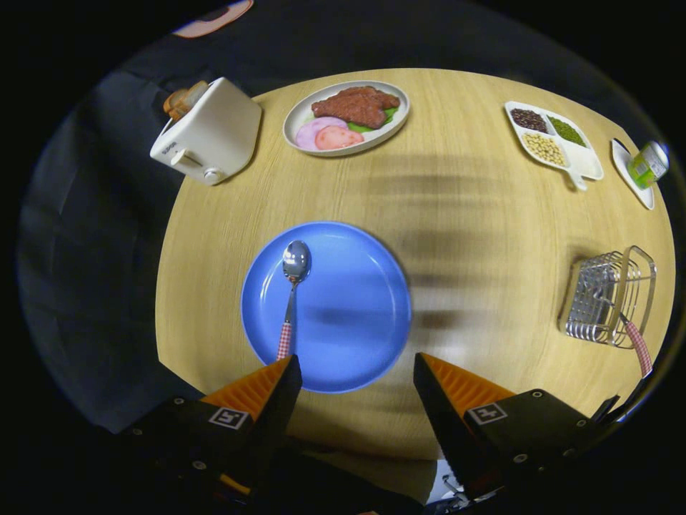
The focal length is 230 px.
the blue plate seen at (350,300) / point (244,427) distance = 0.198 m
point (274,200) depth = 0.328 m
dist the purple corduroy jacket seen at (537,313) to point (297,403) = not visible
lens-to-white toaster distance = 0.268 m
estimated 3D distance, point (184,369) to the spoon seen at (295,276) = 0.376 m
